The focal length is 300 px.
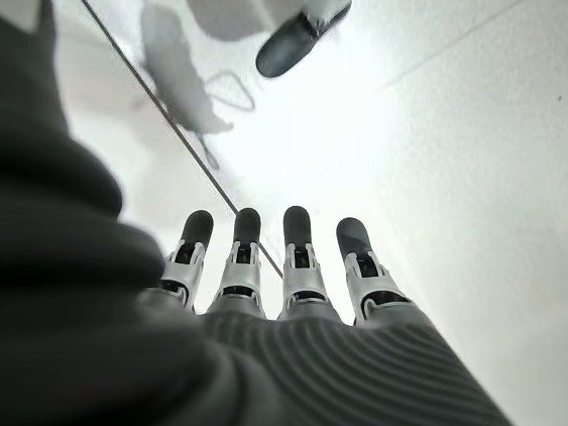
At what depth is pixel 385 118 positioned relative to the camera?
58.1 centimetres

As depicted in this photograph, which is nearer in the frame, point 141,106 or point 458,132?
point 141,106

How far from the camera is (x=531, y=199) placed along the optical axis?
639 mm

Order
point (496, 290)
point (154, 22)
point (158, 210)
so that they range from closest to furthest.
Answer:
point (158, 210) → point (154, 22) → point (496, 290)

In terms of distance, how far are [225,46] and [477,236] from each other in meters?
0.61

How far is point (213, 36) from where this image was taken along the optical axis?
0.52 meters

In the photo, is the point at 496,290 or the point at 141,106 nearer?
the point at 141,106

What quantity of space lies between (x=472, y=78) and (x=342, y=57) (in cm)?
22.7

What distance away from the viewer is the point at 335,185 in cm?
61.7

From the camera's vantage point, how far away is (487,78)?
1.860 feet

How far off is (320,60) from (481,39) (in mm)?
266

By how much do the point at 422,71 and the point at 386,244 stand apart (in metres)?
0.33

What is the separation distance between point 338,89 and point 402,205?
0.26m

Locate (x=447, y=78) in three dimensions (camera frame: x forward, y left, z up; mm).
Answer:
(565, -280, 233)

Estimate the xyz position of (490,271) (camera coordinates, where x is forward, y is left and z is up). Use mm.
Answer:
(682, -429, -122)

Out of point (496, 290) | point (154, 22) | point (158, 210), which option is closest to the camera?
point (158, 210)

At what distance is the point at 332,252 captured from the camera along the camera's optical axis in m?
0.66

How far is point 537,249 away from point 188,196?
0.70 m

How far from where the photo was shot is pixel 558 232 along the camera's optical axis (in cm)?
66.1

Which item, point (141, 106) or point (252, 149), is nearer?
point (141, 106)

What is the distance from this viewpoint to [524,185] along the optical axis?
0.63 metres

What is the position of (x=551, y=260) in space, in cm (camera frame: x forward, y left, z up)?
(68.0, -54.7, -10.0)

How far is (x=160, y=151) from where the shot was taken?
1.354 ft
